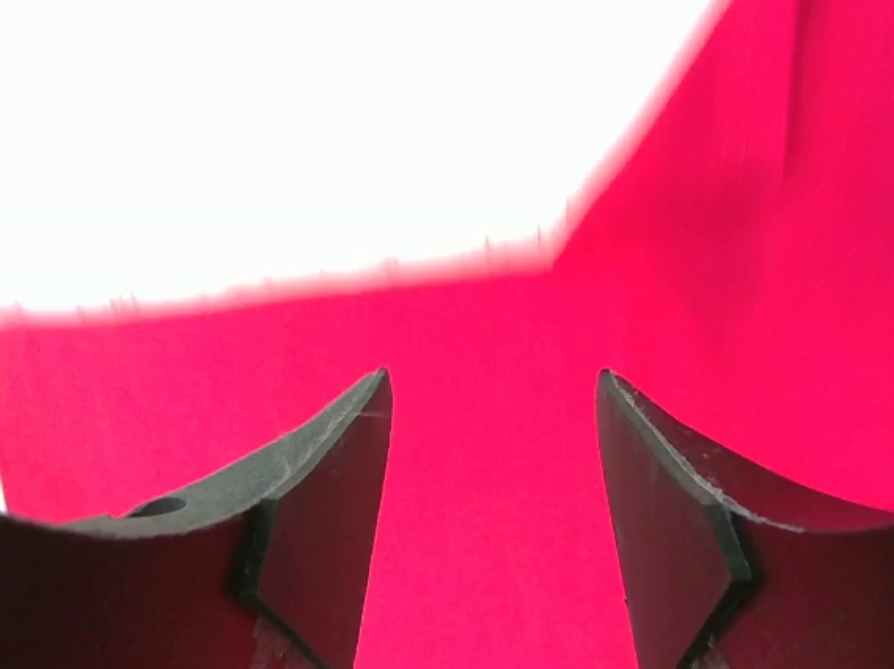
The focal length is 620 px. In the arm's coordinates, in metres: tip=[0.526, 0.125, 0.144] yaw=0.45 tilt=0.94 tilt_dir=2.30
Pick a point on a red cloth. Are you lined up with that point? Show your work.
Red cloth: at (787, 263)
Going straight down, the gripper lands at: (597, 359)
Error right in the image ≈ 0.075 m
Error up in the image ≈ 0.037 m
Image right, in the arm's axes = (cos(yaw), sin(yaw)) = (cos(0.45), sin(0.45)) = (0.900, 0.435)
Image up, in the arm's axes = (-sin(yaw), cos(yaw)) = (-0.435, 0.900)
Move = error right * image right + error up * image up = 0.075 * (0.900, 0.435) + 0.037 * (-0.435, 0.900) = (0.051, 0.066) m
Goal = tip + move = (0.526, 0.125) + (0.051, 0.066) = (0.577, 0.191) m
Length of the move = sqrt(0.051^2 + 0.066^2) = 0.083 m
Lined up (within 0.02 m)? 0.083 >= 0.02, so no
